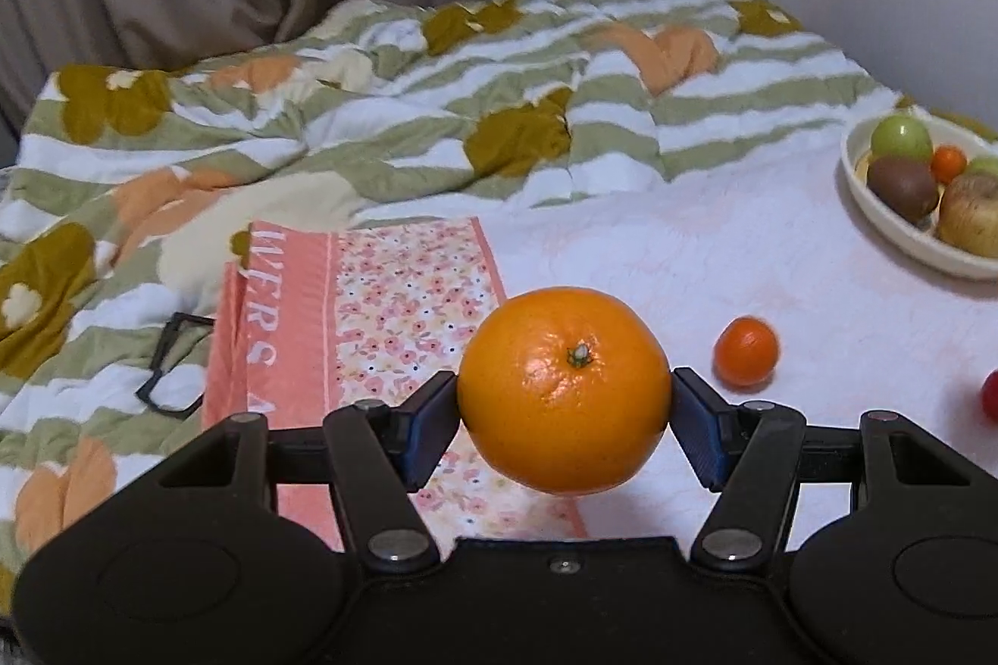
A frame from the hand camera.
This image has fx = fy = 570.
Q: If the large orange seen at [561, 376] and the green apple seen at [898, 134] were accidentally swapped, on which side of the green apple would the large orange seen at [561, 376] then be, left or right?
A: Right.
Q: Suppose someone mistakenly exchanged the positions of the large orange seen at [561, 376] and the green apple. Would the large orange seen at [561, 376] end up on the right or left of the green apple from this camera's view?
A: Right.
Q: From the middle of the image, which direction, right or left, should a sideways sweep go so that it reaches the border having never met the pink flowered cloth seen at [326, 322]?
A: Right.
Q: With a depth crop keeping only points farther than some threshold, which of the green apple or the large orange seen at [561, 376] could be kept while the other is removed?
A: The green apple.
